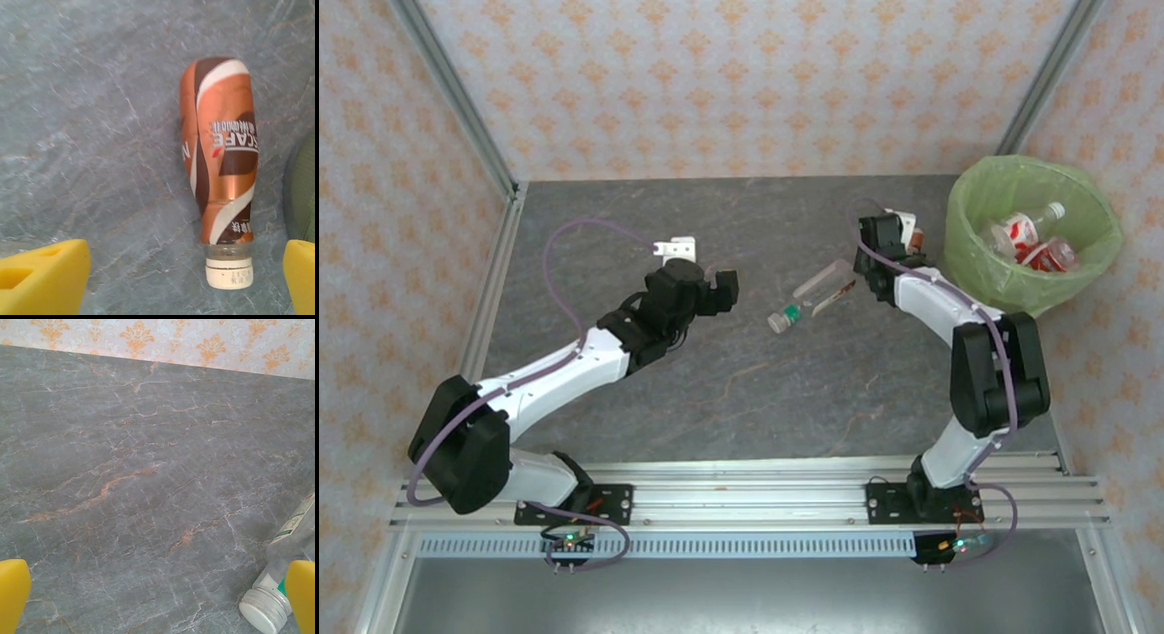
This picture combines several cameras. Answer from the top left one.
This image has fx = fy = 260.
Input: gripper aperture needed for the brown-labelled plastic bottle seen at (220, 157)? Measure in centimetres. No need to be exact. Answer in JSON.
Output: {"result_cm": 5}
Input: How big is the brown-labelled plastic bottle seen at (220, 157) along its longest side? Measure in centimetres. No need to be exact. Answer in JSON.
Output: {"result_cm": 16}
